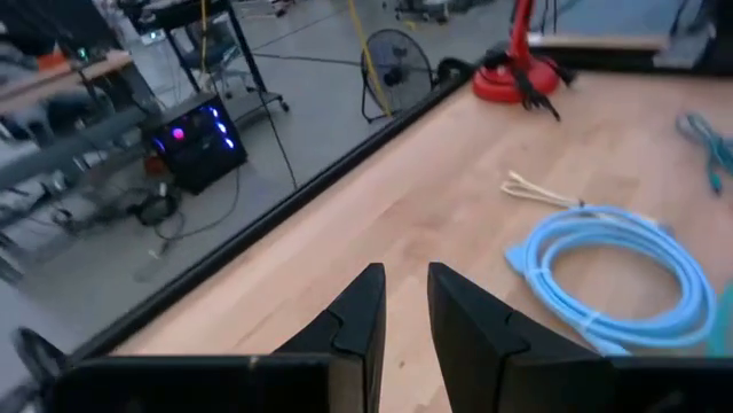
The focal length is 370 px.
### What distance along the pointing axis separates the jaws from the thin pale lead seen at (538, 191)?
13.2 inches

### What distance along the pointing axis separates the jaws from the light-blue coil seen at (619, 270)?
8.3 inches

### Does the light-blue coil seen at (619, 270) lie left or right of the jaws?
Right

